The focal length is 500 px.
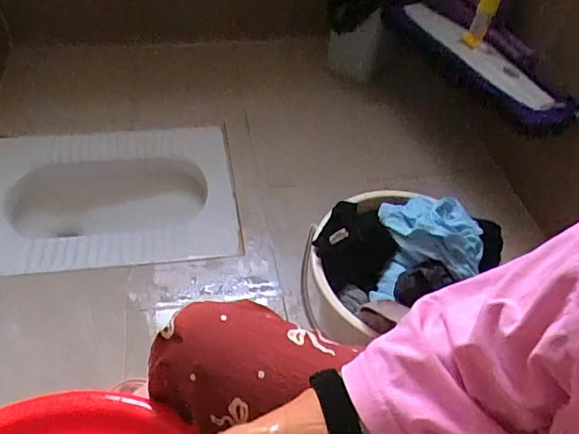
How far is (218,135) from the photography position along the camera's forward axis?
1237 mm

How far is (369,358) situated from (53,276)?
2.651 ft

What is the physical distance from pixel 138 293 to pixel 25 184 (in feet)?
1.353

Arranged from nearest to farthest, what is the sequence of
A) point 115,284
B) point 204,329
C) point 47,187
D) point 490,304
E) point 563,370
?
1. point 563,370
2. point 490,304
3. point 204,329
4. point 115,284
5. point 47,187

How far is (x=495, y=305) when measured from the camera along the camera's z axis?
0.313 meters

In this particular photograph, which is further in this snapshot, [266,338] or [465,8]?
[465,8]

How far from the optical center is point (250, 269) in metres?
0.957

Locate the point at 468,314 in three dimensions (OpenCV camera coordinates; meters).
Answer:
(0.120, 0.066, 0.345)

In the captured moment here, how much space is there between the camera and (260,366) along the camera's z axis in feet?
1.278

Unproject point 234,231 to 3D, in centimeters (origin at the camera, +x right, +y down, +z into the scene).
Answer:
(-12.4, 3.3, 111.7)

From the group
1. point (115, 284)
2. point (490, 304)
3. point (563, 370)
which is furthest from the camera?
point (115, 284)

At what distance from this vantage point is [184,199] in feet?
3.887

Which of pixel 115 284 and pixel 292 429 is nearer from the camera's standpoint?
pixel 292 429

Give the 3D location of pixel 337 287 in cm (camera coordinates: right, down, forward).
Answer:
(6.8, 10.3, 72.7)

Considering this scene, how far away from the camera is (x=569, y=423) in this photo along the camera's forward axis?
27.9 cm

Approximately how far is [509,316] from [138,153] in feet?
3.438

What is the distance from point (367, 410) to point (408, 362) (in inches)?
1.64

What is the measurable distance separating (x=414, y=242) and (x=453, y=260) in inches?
2.29

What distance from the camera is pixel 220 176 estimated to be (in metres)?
1.194

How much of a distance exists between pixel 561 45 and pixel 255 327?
0.865 meters

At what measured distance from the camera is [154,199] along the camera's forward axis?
1172 mm

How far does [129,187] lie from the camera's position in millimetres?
1161

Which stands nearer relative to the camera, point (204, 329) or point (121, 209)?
point (204, 329)
